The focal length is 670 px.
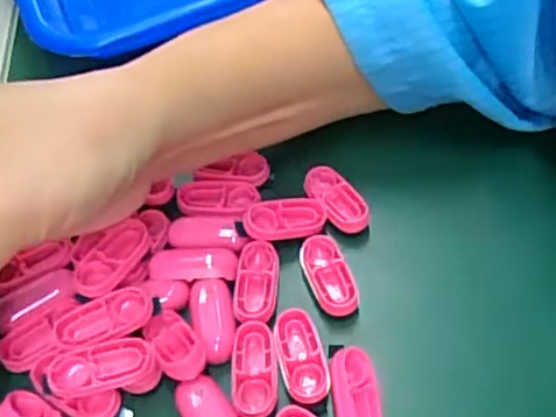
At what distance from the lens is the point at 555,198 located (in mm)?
281

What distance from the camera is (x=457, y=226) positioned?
0.296m

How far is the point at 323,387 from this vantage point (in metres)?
0.239

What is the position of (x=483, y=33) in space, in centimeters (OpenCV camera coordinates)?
(8.4, -7.2, 26.7)

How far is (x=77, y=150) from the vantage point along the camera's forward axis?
214 mm

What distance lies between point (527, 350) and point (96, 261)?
0.601ft

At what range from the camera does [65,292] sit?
0.860ft

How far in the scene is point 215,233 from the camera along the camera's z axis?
0.271 metres

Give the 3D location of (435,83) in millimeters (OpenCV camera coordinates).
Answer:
(64, -51, 266)

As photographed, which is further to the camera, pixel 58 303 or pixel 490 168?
pixel 490 168

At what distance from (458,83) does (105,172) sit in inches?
5.58

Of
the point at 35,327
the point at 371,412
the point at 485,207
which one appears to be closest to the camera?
the point at 371,412

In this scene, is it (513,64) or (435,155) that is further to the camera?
(435,155)

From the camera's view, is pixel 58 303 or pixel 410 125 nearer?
pixel 58 303

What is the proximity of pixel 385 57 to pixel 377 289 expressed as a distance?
0.354 feet

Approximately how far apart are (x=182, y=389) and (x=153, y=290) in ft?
0.137

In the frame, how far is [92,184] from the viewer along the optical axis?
0.214 meters

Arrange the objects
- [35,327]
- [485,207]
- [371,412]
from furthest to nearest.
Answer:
1. [485,207]
2. [35,327]
3. [371,412]

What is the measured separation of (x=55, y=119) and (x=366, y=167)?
14.2 centimetres

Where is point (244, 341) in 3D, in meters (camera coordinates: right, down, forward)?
(-0.012, 0.049, 0.249)

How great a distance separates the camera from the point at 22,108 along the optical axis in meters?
0.213

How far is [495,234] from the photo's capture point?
11.42 inches

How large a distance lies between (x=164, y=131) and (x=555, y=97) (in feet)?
0.531
